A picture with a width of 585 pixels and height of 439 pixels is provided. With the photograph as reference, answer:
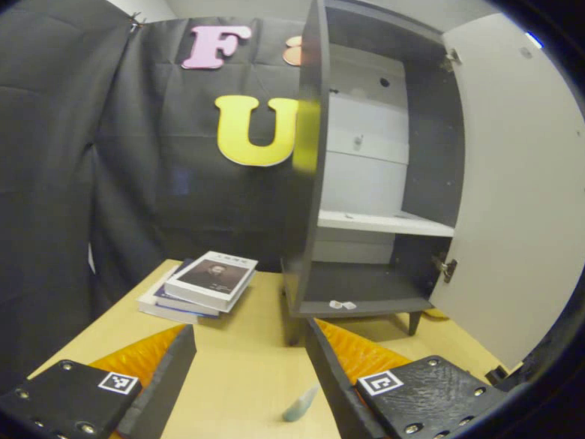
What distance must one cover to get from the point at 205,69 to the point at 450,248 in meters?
1.17

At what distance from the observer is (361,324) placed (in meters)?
0.63

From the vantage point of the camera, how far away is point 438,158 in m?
0.59

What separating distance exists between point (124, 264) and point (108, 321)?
19.43 inches

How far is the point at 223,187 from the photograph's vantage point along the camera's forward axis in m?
0.87

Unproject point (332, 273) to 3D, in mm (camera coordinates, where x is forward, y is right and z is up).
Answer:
(666, 119, -174)

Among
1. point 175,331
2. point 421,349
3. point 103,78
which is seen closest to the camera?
point 175,331

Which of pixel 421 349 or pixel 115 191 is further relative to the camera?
pixel 115 191

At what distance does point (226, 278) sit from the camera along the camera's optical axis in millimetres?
596

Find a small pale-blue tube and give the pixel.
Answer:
[301,404]

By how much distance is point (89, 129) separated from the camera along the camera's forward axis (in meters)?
0.65

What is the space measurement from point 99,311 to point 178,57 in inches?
57.22

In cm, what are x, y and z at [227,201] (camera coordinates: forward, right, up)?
(88.5, -24.5, 7.8)

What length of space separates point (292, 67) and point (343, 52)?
0.32 meters

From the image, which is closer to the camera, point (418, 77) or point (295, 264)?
point (295, 264)

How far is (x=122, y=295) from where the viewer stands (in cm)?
86.1

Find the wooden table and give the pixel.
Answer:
(236,398)

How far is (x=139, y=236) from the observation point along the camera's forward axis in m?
0.84

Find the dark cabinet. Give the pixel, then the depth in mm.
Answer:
(364,165), 738 mm

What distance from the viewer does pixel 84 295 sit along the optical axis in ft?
2.19
